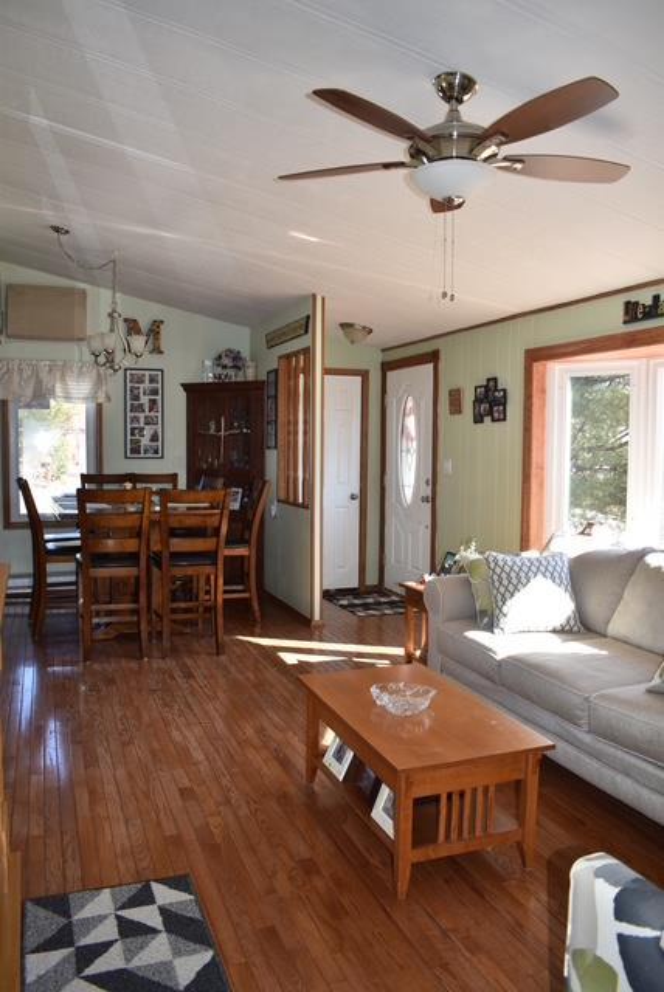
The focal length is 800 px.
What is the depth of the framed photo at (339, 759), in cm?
294.5
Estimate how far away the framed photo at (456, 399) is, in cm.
599.6
